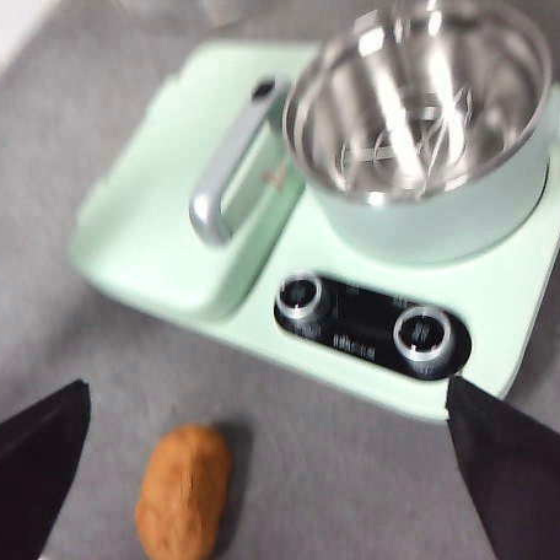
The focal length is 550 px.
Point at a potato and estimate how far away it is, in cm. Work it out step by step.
Location: (179, 507)
Edge pixels: (143, 484), (224, 504)
Apparent size = √((224 − 143)² + (504 − 484)²) = 83 px
True size ≈ 5.8 cm
Depth = focal length × true size ÷ apparent size = 550 × 5.8 ÷ 83 = 38.4 cm
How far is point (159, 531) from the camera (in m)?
0.363
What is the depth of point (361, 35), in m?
0.362
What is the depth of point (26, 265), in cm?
60.5
